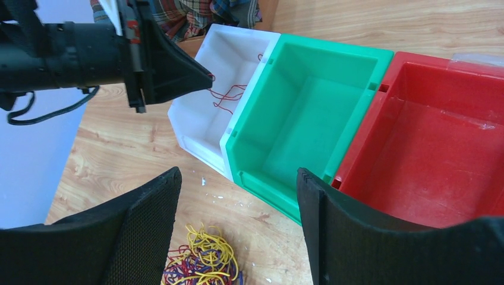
> What is the Euclidean distance from the gripper fingertips to the white plastic bin @ 233,54? I need it in mm. Number only.
286
> how far forward must the claw go to be level with the green plastic bin @ 312,95
I need it in mm. Number only.
177
> How far is the red plastic bin @ 421,170 beyond where the jaws currently end, along the gripper axis? I need it in mm. Number only.
56
> so is the green plastic bin @ 312,95 left of the tool tip or what
Answer yes or no.
No.
